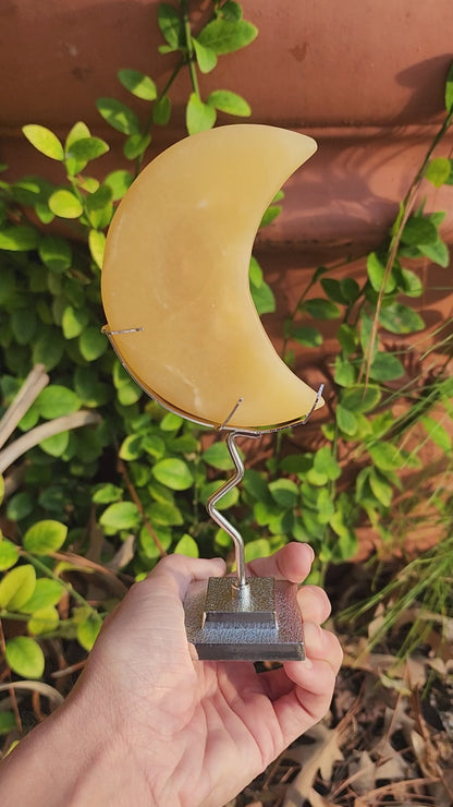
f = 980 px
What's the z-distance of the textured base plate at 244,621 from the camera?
The camera is 460 millimetres from the textured base plate at 244,621.
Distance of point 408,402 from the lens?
That's 671 millimetres.
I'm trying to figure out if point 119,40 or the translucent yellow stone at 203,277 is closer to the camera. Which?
I'd say the translucent yellow stone at 203,277.
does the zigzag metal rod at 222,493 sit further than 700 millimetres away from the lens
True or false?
false
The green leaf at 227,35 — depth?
517 millimetres.
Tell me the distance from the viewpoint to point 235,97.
Its depth is about 534 millimetres.
